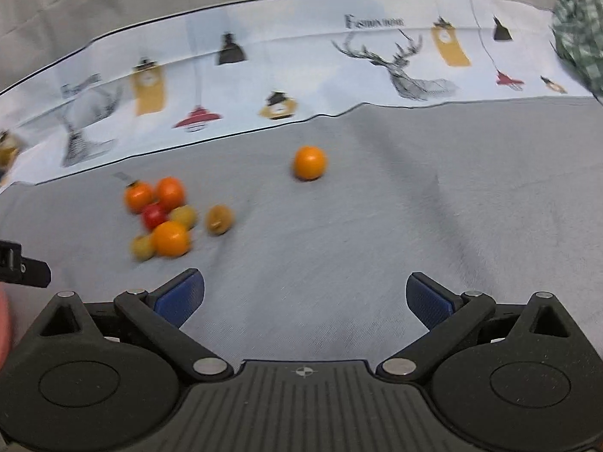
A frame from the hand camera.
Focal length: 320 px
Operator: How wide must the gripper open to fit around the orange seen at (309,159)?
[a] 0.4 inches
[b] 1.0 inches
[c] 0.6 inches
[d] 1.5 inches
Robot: d
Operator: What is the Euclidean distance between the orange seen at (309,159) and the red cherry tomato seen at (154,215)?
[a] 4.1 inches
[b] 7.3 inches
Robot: b
